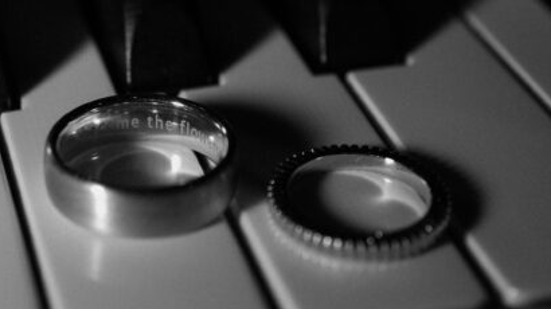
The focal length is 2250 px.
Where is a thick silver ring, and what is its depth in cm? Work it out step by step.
Pixel: (140, 167)
Edge pixels: (43, 163), (233, 169)
Size in the image = sqrt((233 - 43)^2 + (169 - 163)^2) = 190 px
Actual size ≈ 2.6 cm
Distance = focal length * actual size / size in the image = 2250 * 2.6 / 190 = 30.8 cm
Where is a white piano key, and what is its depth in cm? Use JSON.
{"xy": [129, 296], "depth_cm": 28.8}
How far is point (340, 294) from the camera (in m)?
0.289
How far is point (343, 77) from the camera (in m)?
0.346
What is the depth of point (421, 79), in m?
0.344
